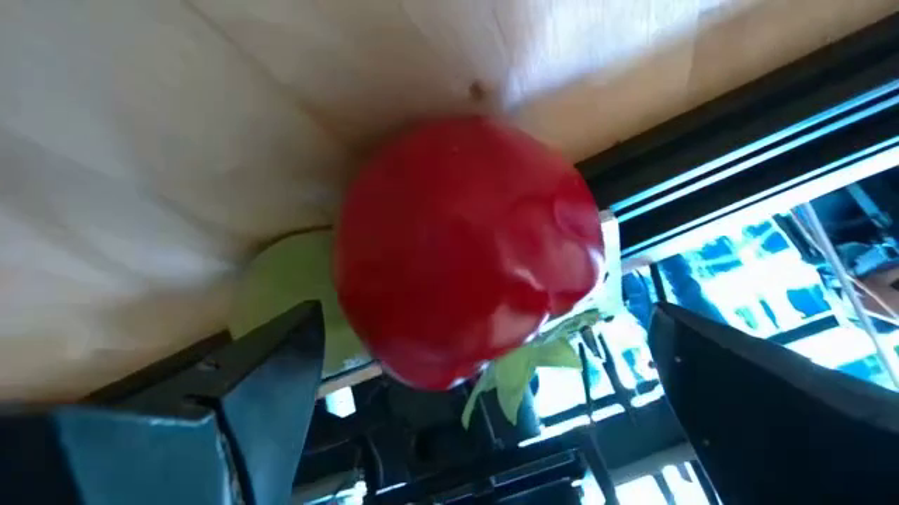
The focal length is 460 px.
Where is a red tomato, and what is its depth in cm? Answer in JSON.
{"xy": [471, 246], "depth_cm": 9.9}
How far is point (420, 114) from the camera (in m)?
0.132
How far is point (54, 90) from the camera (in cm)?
9.6
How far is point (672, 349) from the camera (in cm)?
9.3
